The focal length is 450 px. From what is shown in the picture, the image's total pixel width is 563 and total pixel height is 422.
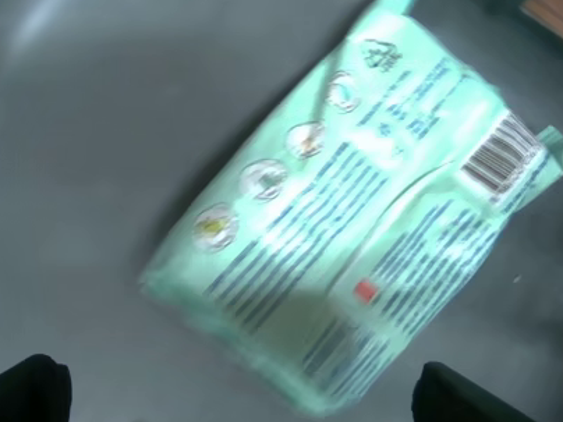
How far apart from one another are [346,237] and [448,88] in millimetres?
55

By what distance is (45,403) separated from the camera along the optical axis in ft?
0.278

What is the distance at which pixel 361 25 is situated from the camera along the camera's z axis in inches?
5.49

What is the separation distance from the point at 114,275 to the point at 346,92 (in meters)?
0.093

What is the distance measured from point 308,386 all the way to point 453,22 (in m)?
0.126

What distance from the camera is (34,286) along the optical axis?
14.2 cm

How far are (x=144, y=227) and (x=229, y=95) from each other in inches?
2.07

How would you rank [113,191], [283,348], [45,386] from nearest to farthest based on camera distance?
[45,386] → [283,348] → [113,191]

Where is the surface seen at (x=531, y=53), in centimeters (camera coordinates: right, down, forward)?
(8.3, -5.3, 16.1)

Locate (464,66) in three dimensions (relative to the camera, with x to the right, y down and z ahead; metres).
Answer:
(0.055, -0.044, 0.145)

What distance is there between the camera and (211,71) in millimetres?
152

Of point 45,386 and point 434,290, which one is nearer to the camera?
point 45,386

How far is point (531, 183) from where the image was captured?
0.143m

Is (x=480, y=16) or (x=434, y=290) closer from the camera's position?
(x=434, y=290)

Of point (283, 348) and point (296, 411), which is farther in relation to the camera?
point (296, 411)

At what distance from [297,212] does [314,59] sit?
57 mm

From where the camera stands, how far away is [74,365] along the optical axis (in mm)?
142

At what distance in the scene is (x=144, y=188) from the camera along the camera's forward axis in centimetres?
14.8

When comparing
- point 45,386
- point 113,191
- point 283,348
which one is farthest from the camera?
point 113,191

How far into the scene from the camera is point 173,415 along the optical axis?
143 millimetres

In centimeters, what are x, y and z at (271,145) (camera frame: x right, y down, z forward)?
(-0.3, -1.9, 13.0)

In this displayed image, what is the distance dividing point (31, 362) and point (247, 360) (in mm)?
60

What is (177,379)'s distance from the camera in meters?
0.144
